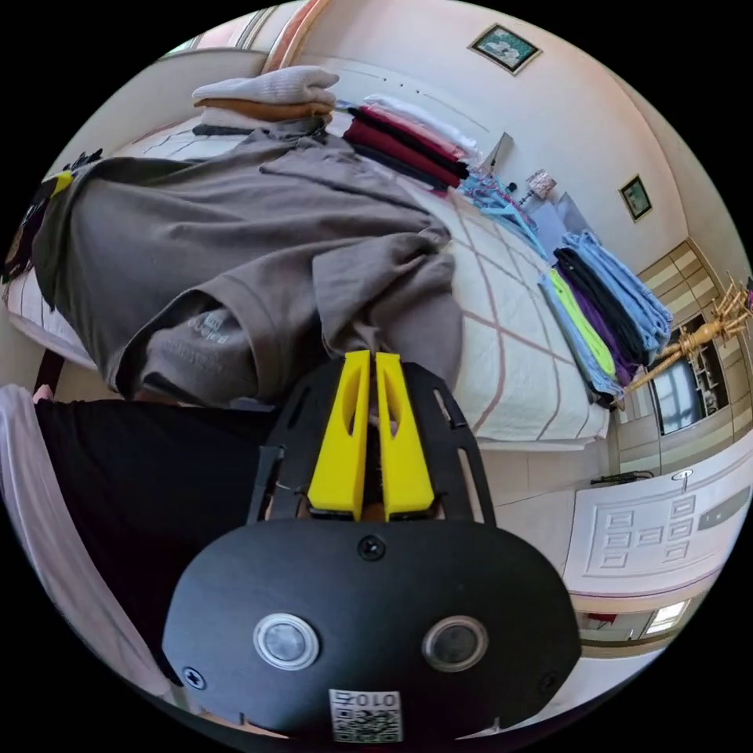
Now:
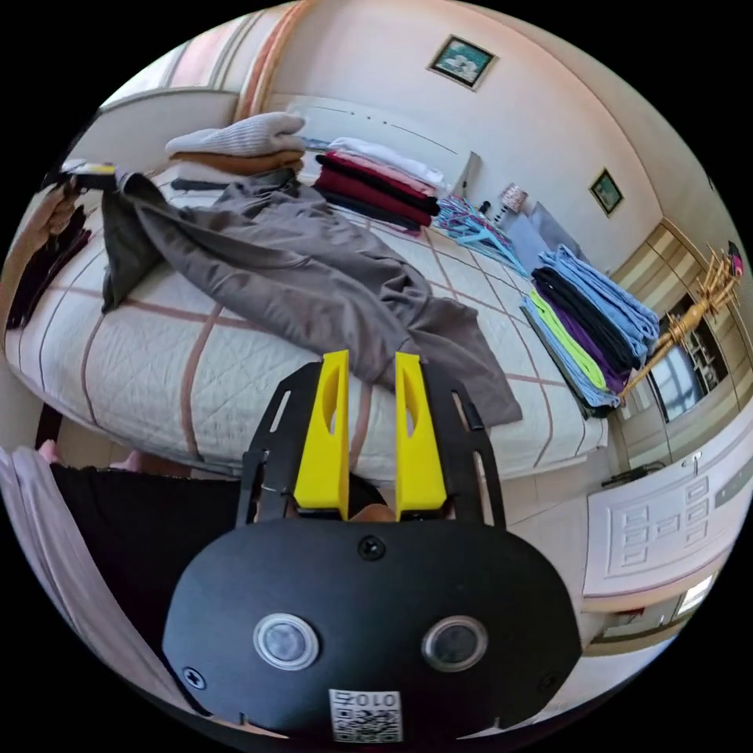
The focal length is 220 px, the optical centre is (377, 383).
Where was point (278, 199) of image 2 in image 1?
[305, 144]
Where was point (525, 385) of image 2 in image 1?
[538, 354]
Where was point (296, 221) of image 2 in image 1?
[321, 165]
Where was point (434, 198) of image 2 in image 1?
[465, 163]
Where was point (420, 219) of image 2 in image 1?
[449, 180]
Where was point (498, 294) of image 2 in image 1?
[518, 266]
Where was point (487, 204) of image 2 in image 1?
[513, 186]
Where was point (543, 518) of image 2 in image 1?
[531, 504]
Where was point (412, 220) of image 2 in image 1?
[440, 180]
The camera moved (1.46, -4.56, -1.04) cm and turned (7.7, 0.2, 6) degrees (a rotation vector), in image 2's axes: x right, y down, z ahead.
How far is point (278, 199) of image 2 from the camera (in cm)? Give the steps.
Match in image 1: (305, 144)
Lens distortion: too large to triangulate
Depth ≈ 38.6 cm
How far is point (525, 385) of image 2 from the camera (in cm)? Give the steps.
Match in image 1: (538, 354)
Lens distortion: too large to triangulate
Depth ≈ 38.3 cm
